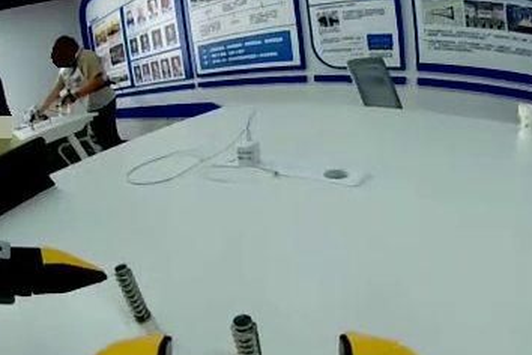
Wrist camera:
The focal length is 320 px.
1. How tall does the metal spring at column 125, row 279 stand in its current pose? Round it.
It's 0.05 meters tall.
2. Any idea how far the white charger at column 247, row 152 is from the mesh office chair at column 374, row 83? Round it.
About 1.00 meters, straight-line.
